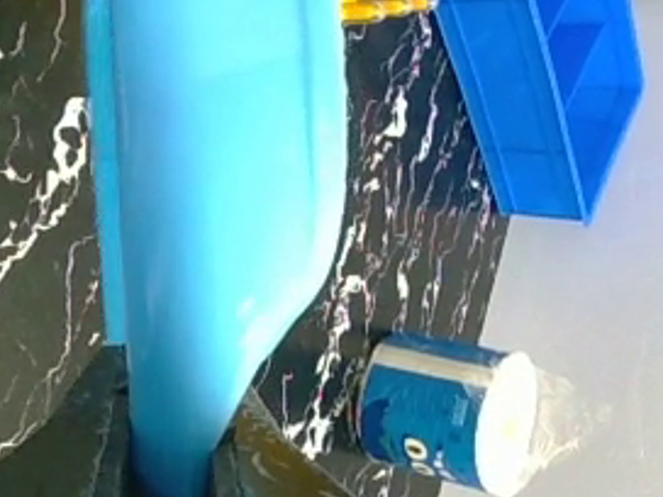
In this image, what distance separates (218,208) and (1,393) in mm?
398

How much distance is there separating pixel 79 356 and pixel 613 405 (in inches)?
24.01

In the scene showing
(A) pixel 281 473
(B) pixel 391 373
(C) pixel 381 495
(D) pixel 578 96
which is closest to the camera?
(A) pixel 281 473

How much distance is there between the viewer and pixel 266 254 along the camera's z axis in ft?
0.34

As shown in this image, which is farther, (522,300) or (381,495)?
(522,300)

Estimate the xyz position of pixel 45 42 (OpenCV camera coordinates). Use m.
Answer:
(-0.142, -0.103, 0.459)

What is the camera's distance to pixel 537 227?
103.8 cm

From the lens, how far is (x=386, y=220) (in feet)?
2.54

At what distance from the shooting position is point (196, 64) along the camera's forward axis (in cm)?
9.8

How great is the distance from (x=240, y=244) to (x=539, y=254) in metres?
0.96

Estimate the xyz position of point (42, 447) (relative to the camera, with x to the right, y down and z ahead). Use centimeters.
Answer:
(-3.1, 2.1, 9.9)

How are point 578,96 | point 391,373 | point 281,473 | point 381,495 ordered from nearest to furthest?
point 281,473 → point 391,373 → point 381,495 → point 578,96

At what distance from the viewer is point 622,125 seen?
98.5 centimetres

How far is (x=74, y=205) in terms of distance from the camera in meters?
0.49

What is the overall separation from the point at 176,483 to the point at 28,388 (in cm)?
39.0

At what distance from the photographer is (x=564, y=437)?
962mm

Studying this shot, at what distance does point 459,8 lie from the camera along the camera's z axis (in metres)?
0.78

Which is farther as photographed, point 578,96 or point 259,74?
point 578,96

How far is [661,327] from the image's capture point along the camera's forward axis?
96.2cm

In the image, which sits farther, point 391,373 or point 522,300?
point 522,300

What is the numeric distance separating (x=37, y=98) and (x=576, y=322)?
2.225 feet

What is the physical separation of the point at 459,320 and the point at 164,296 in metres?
0.82

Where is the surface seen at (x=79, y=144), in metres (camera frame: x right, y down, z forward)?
(-0.132, -0.055, 0.487)
